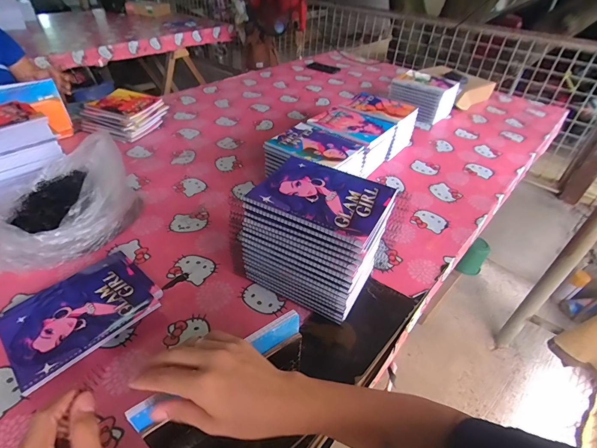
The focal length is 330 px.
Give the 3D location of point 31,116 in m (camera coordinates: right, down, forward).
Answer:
(-0.614, -0.247, 0.759)

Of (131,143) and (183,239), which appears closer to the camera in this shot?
(183,239)

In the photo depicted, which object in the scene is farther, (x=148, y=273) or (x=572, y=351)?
(x=572, y=351)

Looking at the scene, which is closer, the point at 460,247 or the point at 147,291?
the point at 147,291

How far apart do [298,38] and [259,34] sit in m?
0.273

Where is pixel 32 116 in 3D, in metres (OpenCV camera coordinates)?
(-0.614, -0.247, 0.760)

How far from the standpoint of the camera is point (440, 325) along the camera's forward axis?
167.0 cm

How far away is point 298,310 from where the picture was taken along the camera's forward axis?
58.8cm

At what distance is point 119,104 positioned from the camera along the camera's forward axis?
113.5 cm

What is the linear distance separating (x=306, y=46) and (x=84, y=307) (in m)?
2.280

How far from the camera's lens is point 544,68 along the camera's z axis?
169.5 cm

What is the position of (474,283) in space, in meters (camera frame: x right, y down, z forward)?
(1.013, 0.344, 1.892)

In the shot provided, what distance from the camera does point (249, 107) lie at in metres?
1.294

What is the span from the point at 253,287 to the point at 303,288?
0.116 meters

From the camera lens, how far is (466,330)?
1.668 meters

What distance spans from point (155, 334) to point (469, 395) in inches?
54.71

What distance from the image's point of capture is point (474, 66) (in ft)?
5.492

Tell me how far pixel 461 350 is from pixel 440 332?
0.116m

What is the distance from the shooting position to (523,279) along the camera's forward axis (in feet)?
6.577

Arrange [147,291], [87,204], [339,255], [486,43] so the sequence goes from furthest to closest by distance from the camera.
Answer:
[486,43] → [87,204] → [147,291] → [339,255]

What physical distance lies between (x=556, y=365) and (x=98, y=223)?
1.964 metres

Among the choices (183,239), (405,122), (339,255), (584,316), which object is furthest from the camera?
(584,316)

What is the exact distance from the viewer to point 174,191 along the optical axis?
84.7 cm
